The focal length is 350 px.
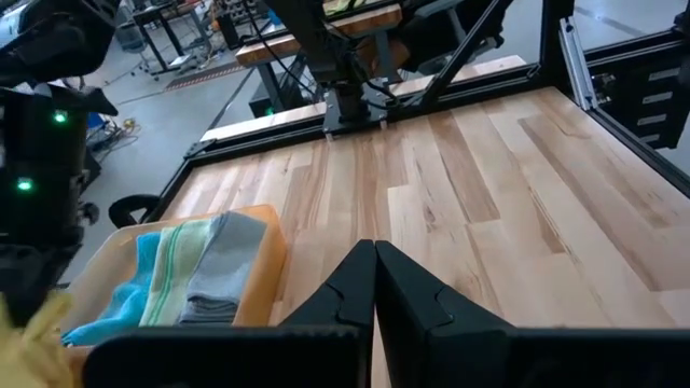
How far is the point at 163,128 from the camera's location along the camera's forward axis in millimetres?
3639

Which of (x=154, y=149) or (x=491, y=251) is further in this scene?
(x=154, y=149)

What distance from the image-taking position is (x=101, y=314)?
0.433 meters

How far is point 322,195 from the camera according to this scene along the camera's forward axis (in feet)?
1.800

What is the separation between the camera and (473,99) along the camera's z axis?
644 millimetres

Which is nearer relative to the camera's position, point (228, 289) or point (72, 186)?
point (72, 186)

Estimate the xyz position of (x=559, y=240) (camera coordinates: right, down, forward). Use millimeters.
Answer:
(224, 46, 367)

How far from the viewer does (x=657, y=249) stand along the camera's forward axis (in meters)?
0.330

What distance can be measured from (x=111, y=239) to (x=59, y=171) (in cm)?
25.8

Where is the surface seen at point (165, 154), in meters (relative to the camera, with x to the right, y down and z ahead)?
(-1.608, -0.377, 3.068)

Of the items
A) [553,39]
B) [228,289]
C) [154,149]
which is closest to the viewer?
[228,289]

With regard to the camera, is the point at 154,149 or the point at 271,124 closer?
the point at 271,124

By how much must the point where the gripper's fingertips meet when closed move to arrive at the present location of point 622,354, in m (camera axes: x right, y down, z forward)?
(0.018, -0.003, -0.074)

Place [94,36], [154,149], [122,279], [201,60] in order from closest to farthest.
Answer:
1. [94,36]
2. [122,279]
3. [154,149]
4. [201,60]

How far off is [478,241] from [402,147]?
0.811 feet

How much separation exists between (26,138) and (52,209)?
0.182ft

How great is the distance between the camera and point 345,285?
7.3 cm

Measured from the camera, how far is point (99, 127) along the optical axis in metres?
4.036

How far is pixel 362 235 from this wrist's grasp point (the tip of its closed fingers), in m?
0.347

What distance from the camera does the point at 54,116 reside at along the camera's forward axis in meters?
0.264

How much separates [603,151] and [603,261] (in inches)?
7.56

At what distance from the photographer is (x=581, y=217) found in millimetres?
383

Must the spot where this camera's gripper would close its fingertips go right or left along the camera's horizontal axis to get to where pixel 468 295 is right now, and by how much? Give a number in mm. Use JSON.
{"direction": "right", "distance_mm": 111}

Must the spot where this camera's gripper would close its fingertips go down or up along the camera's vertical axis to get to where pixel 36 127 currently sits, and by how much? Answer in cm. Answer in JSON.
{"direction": "up", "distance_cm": 7.1}

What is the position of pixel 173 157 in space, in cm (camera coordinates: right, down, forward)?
(-148.5, -33.5, 295.7)

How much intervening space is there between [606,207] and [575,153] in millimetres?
111

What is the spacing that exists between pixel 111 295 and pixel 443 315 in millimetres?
553
